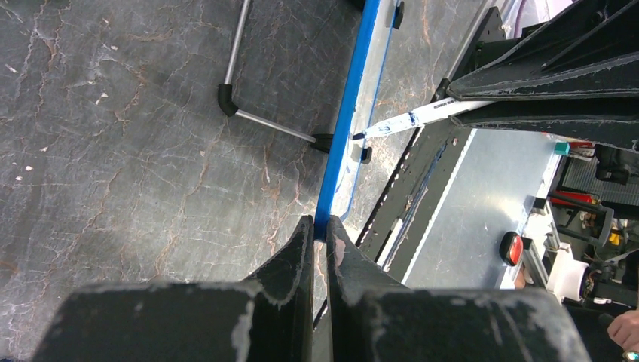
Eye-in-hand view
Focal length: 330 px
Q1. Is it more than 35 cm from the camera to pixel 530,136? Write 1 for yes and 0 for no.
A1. 1

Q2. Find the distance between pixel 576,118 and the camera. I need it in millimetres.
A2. 141

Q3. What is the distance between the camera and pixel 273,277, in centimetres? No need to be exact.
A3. 8

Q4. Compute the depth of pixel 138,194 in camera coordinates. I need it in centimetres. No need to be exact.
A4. 23

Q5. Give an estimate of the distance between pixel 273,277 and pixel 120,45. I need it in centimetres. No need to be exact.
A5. 21

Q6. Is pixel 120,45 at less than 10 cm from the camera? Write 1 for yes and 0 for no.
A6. 0

